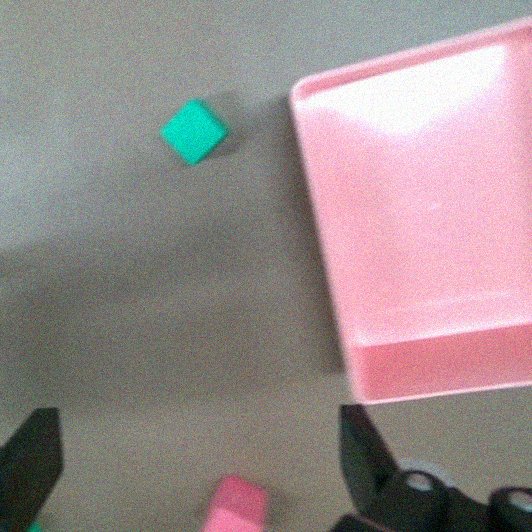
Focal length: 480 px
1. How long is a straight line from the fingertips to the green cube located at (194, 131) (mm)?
About 355 millimetres straight-line.
